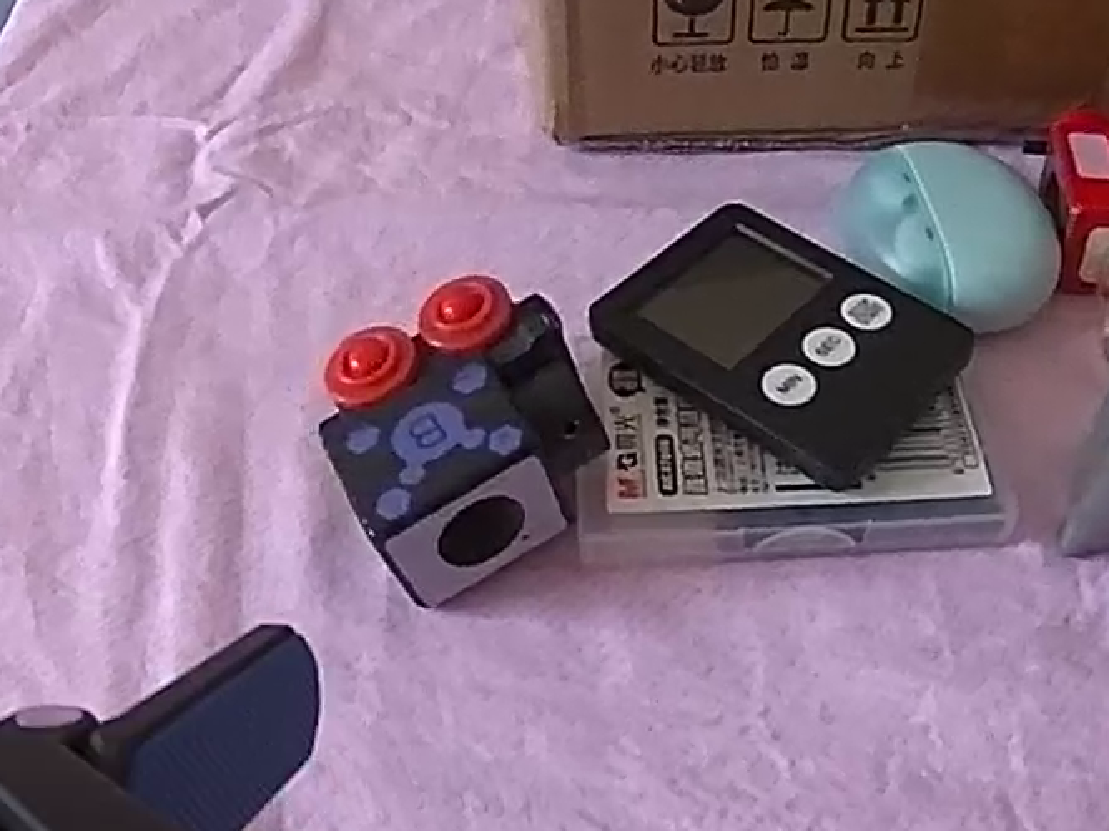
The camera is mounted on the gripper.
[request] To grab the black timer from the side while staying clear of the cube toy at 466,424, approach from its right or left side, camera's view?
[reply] Right
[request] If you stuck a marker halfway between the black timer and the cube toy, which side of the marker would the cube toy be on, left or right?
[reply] Left
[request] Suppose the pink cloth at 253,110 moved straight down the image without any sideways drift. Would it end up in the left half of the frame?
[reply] Yes
